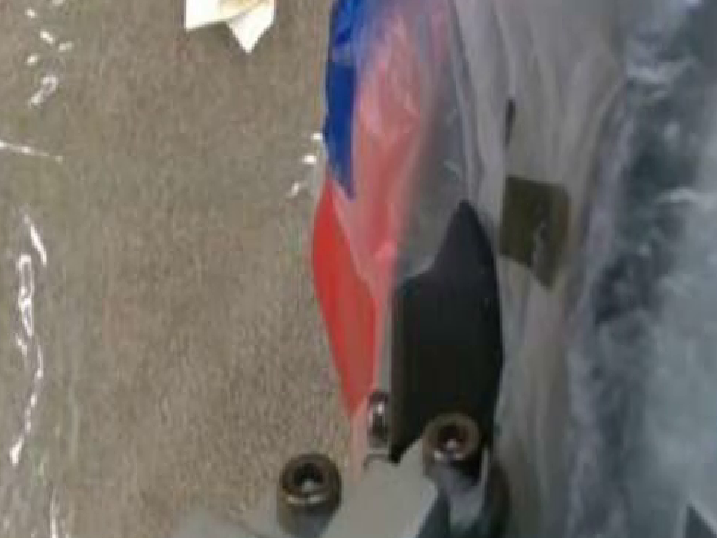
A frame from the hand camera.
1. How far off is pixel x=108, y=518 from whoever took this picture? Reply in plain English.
41.0cm or so.
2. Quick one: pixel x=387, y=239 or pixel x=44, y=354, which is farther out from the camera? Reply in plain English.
The more distant is pixel x=44, y=354.
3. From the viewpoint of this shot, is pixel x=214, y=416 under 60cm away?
Yes
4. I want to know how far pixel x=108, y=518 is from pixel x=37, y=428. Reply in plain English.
Roughly 5.3cm in a straight line.
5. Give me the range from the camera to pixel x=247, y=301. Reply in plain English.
43.4cm from the camera.
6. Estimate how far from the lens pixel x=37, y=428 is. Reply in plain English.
Roughly 40.8cm from the viewpoint.
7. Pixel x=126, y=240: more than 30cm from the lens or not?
Yes
